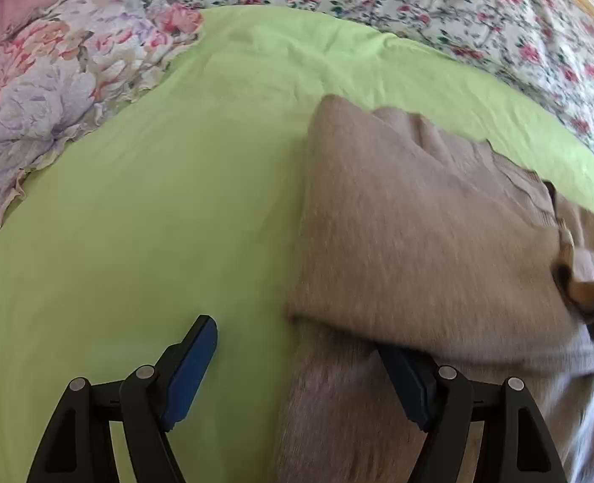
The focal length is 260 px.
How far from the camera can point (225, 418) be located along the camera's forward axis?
0.310 ft

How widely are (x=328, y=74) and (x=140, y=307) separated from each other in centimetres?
30.6

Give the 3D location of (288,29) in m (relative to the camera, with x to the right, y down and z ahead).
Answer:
(-0.012, -0.287, 0.265)

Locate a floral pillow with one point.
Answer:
(39,92)

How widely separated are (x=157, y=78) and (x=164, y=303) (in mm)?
304

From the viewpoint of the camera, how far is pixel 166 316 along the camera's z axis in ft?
0.396

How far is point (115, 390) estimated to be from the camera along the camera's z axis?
2.39 inches

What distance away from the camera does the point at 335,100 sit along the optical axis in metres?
0.166

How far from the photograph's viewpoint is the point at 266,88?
25.5cm

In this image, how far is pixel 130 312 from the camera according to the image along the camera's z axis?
0.119 metres

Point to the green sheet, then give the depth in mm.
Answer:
(132,219), 156 mm

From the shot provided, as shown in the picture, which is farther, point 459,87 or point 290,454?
point 459,87

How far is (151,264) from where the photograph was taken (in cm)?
13.7

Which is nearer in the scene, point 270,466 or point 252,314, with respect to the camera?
point 270,466

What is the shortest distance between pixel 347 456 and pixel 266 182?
6.78 inches

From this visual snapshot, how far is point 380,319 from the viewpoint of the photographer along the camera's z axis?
3.63 inches

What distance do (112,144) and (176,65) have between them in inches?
5.50

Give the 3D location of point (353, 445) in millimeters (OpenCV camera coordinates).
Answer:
(25, 89, 87)

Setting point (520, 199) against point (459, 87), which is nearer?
point (520, 199)
